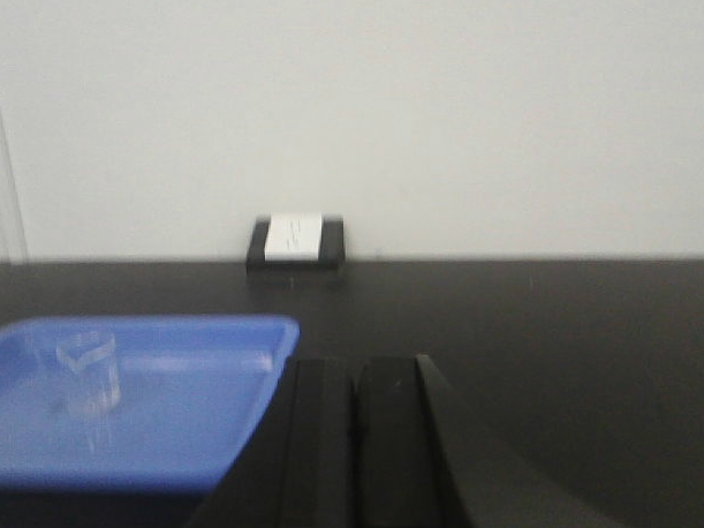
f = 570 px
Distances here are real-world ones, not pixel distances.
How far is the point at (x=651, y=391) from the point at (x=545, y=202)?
The distance from the point at (x=651, y=391) to the point at (x=545, y=202) is 444 millimeters.

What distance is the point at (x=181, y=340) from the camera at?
The point at (x=181, y=340) sits 628 millimeters from the camera.

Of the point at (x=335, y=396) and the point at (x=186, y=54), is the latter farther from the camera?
yes

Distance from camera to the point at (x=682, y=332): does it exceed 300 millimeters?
yes

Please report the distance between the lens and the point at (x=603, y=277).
The point at (x=603, y=277) appears at a camera distance of 813 millimeters.

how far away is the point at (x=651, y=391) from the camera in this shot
From the lens, the point at (x=651, y=391) is about 520 millimeters away.

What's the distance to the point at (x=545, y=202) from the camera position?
The point at (x=545, y=202) sits 907 millimeters from the camera.

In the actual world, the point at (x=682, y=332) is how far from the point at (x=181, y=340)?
distance from the point at (x=682, y=332) to the point at (x=181, y=340) is roughly 550 millimeters

